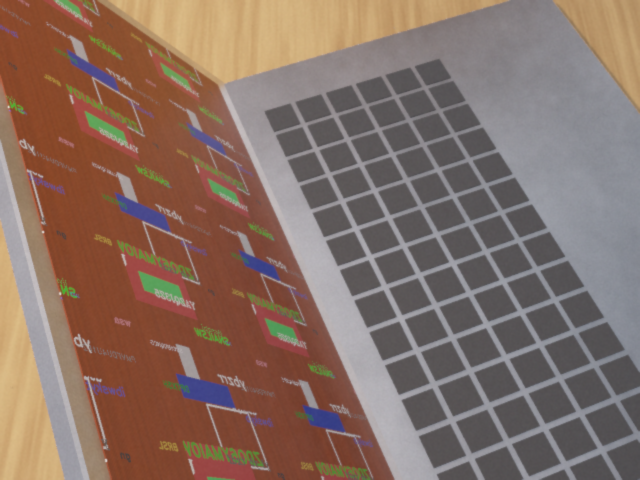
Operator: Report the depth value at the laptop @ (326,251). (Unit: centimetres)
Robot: 46.7 cm.
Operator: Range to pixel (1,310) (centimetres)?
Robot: 46.2 cm.
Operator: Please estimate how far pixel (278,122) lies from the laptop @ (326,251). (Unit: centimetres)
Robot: 9.0 cm.
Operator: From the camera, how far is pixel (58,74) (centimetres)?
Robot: 35.6 cm.
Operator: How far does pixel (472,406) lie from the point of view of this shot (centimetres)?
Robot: 42.0 cm.
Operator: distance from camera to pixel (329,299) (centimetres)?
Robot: 45.1 cm.
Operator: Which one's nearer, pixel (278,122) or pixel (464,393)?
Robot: Pixel (464,393).
